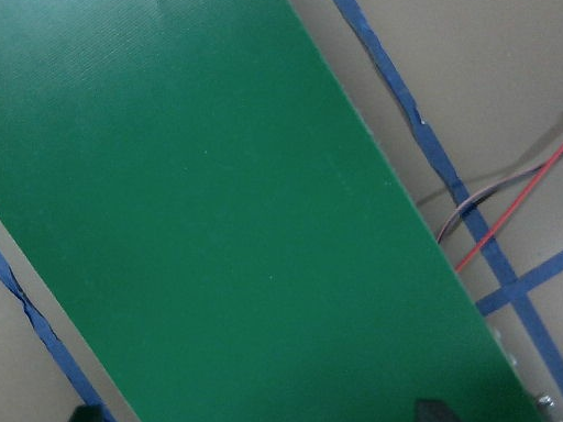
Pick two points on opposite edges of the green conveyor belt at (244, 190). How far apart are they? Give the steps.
True span ≈ 14.4 cm
Edge pixels: (69, 314), (355, 113)
Apparent span = √((355 − 69)² + (314 − 113)²) = 350 px
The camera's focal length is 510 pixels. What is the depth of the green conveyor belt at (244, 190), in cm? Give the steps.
Depth = focal length × true span ÷ apparent span = 510 × 14.4 ÷ 350 = 21.0 cm
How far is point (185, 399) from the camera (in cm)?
22.2
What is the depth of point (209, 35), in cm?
20.1
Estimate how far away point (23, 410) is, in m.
0.303
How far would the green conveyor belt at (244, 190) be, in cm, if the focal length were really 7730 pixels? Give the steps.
Depth = focal length × true span ÷ apparent span = 7730 × 14.4 ÷ 350 = 318.0 cm
